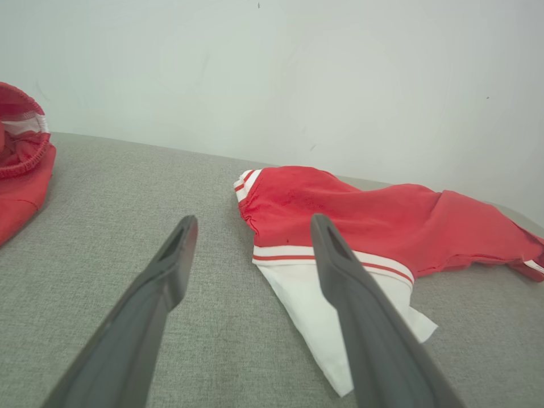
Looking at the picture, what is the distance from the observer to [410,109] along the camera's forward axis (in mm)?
677

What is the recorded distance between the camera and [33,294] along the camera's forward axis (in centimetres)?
18.0

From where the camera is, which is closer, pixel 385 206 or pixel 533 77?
pixel 385 206

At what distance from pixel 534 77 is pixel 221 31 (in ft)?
2.418

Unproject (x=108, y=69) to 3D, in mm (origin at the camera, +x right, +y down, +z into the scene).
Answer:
(-330, -274, 539)

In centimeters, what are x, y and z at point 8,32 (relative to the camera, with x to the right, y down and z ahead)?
(-50.1, -33.1, 47.8)

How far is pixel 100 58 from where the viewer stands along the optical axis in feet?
1.734

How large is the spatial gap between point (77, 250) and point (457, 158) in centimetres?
86.2

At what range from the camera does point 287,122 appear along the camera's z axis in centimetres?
65.0

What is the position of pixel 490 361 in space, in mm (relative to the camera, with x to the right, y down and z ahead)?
(191, 137, 239)

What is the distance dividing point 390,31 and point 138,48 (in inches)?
20.12

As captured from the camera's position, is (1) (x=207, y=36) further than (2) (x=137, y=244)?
Yes

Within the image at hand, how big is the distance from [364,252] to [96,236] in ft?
0.805

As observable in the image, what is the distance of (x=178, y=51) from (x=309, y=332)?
22.49 inches

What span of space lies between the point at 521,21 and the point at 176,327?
35.01 inches

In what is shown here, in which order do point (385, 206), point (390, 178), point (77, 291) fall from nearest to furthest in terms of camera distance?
point (77, 291) < point (385, 206) < point (390, 178)

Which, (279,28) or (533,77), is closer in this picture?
(279,28)

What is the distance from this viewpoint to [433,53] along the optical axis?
625 mm

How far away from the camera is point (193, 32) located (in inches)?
21.11

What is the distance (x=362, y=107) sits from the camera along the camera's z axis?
0.658 m

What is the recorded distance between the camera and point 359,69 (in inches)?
24.30

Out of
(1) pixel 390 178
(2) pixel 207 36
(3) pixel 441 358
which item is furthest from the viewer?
(1) pixel 390 178

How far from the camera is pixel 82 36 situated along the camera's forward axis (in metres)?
0.505
